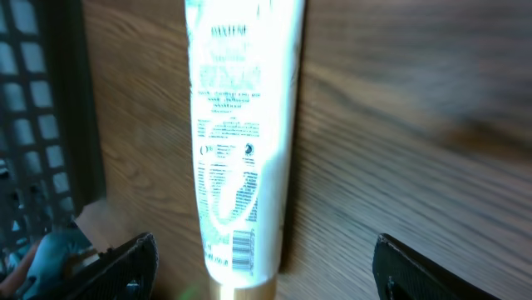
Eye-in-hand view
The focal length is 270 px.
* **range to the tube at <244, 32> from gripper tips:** 0.105 meters.
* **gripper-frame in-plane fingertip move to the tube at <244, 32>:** Left by 0.010 meters / up by 0.068 meters.
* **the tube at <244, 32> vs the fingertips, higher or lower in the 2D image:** Higher.
